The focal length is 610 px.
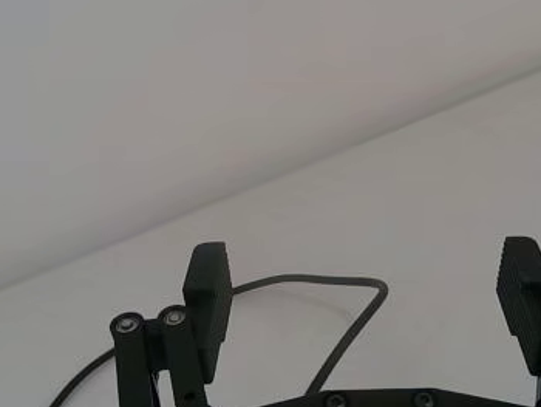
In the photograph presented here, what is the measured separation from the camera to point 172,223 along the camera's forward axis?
0.55m

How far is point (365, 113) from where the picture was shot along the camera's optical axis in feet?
1.91

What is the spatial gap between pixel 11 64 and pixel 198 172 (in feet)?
0.53

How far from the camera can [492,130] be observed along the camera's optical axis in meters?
0.55

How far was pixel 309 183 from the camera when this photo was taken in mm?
553

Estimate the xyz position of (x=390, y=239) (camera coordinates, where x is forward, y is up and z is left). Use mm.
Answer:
(461, -27, -93)

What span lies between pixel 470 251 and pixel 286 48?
0.23 metres

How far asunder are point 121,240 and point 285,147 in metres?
0.16

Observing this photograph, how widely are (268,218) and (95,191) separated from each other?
141mm

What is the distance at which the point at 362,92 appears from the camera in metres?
0.57

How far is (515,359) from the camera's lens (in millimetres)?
348

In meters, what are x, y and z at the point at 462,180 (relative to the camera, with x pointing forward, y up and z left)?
(0.495, 0.020, -0.161)

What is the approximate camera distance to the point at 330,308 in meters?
0.43

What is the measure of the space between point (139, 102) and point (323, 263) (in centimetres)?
19.4

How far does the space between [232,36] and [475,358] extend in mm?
317

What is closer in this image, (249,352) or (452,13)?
(249,352)

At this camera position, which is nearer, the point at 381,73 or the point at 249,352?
the point at 249,352

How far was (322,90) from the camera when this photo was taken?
1.825 feet

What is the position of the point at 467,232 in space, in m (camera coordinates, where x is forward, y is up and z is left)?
(0.446, -0.022, -0.149)

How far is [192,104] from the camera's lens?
0.52 meters
